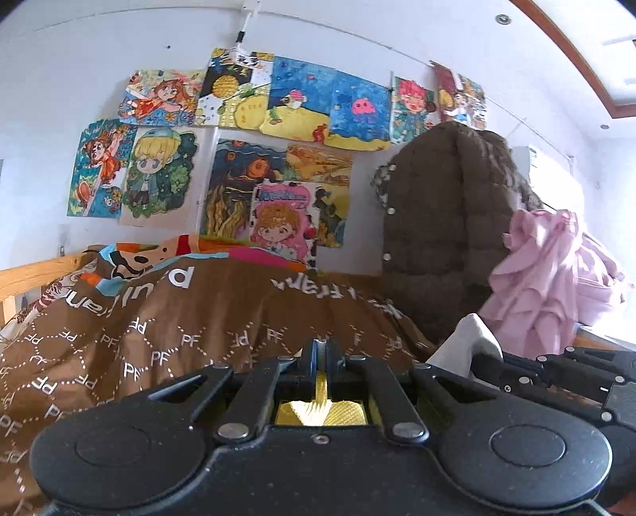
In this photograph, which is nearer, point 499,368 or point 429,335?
point 499,368

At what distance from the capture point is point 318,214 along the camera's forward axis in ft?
3.635

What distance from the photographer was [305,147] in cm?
106.5

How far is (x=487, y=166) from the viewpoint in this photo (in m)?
0.703

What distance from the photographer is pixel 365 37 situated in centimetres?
106.3

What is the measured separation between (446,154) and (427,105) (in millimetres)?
646

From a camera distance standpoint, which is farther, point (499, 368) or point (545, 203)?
point (545, 203)

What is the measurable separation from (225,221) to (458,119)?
1202mm

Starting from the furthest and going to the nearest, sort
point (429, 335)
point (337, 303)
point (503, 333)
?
point (429, 335) → point (337, 303) → point (503, 333)

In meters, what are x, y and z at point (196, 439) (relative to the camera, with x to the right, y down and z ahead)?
(-0.028, 0.037, 0.054)

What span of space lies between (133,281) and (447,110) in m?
1.470

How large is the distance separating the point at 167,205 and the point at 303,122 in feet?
1.961

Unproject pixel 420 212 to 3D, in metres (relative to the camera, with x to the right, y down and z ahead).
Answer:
(0.289, -0.180, 0.826)

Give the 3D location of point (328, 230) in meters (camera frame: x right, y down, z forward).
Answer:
(0.027, -0.170, 1.131)

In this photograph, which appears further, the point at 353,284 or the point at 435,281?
the point at 353,284

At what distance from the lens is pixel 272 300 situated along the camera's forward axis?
62.0 cm

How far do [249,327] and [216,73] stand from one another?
993 millimetres

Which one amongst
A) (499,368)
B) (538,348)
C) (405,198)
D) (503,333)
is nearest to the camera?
(499,368)

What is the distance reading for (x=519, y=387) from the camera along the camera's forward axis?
0.478ft

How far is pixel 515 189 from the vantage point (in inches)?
26.87

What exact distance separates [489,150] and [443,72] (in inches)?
33.19

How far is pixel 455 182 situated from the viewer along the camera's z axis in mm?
761

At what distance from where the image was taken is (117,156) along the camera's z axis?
33.44 inches
